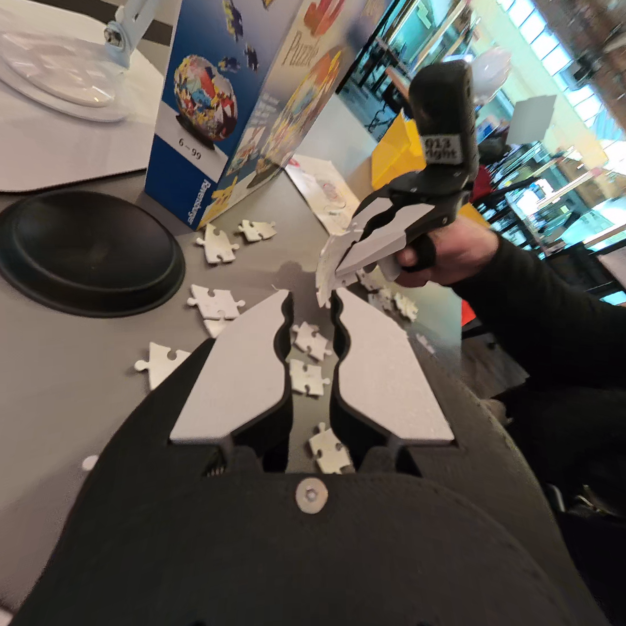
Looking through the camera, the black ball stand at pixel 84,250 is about 145 millimeters away.
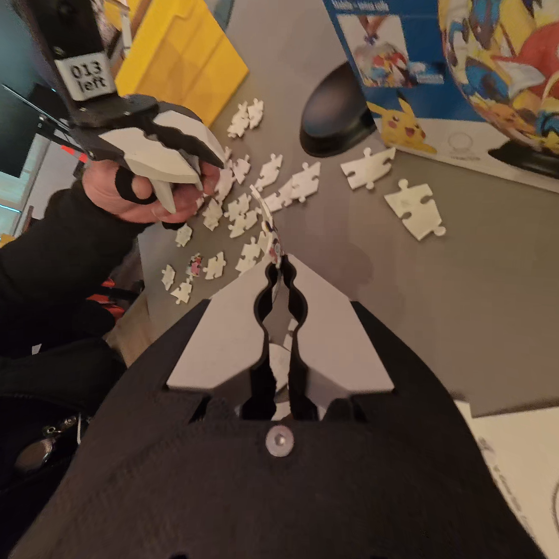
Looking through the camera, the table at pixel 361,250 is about 167 millimeters away.
